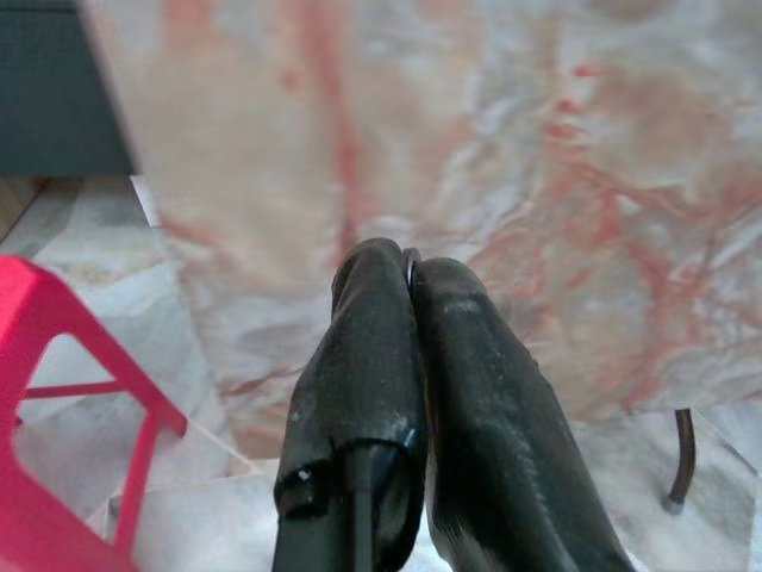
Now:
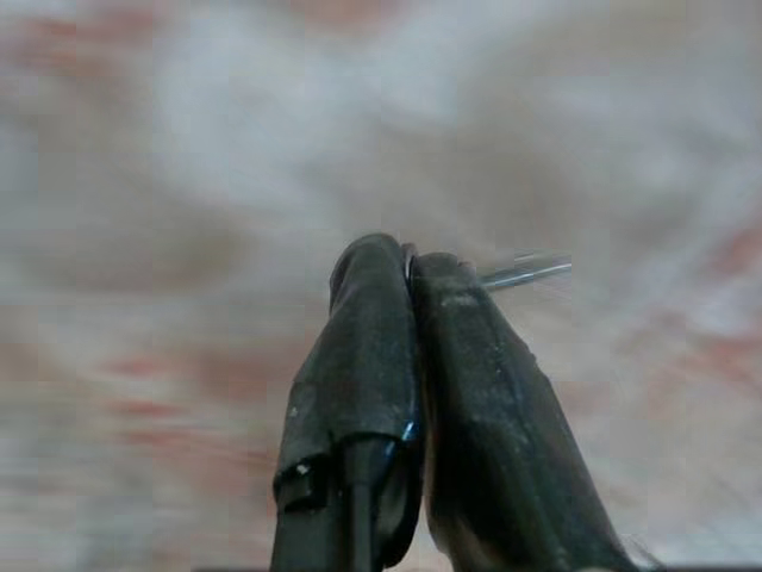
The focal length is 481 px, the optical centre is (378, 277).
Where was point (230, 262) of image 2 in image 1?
[634, 40]
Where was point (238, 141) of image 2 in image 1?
out of view
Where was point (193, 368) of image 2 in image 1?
[577, 115]
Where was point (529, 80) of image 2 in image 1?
out of view
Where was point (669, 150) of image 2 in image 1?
out of view
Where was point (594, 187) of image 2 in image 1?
out of view
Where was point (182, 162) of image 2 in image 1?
out of view
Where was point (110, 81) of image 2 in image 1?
out of view
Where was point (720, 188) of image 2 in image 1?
out of view
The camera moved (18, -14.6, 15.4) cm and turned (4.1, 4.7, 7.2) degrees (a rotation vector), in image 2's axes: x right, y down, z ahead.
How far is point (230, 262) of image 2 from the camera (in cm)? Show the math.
Match in image 1: (634, 40)
Lens distortion: small
Without the rotation = (634, 40) rotated by (-4.1, -4.7, -7.2) degrees = (551, 63)
Shift in x = 551 - 230 = 321 px
Pixels from centre = 551 - 378 = 173 px
Depth = (focal length * move right - pixels from centre * move ahead) / shift = (481 * 18 - 173 * 15.4) / 321 = (8658 - 2664.2) / 321 = 5993.8 / 321 = 18.7 cm
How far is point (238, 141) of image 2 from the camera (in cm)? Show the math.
Match in image 1: out of view, so can't triangulate
Estimated depth ~ 16.1 cm
